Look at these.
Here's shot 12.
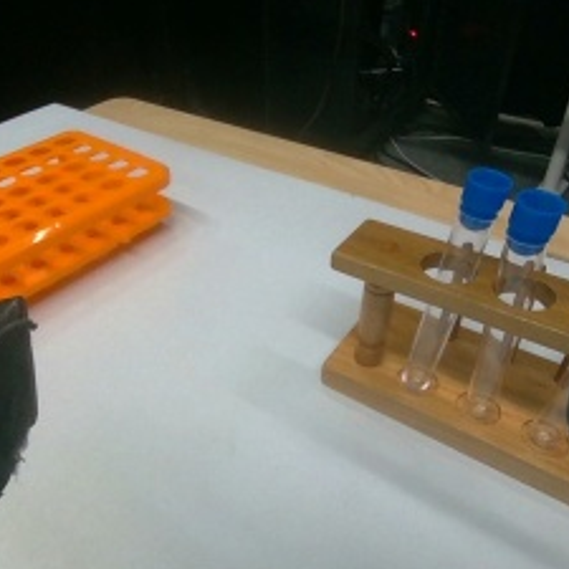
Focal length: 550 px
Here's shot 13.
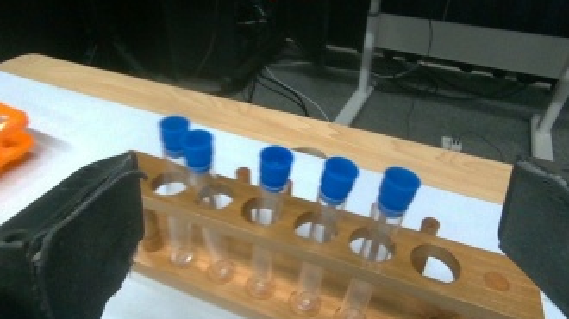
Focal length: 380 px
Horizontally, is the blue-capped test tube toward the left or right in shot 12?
right
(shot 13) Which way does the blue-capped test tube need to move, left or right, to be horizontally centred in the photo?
left
